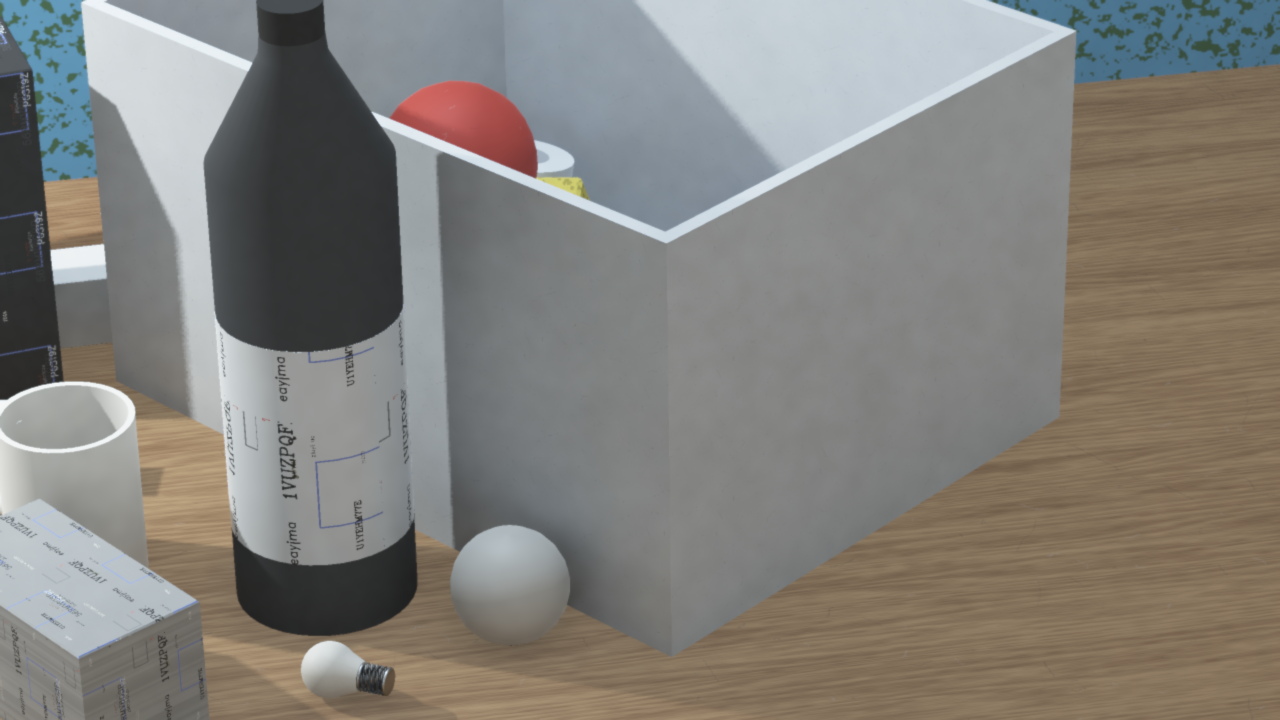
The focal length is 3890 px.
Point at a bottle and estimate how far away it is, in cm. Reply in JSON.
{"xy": [311, 339], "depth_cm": 177.6}
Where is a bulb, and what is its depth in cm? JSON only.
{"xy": [343, 672], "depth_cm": 179.3}
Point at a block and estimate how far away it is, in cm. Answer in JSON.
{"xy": [81, 296], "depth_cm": 209.2}
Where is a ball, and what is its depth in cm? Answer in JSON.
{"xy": [510, 585], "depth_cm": 181.0}
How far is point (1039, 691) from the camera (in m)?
1.80
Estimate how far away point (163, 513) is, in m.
1.96
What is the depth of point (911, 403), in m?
1.92
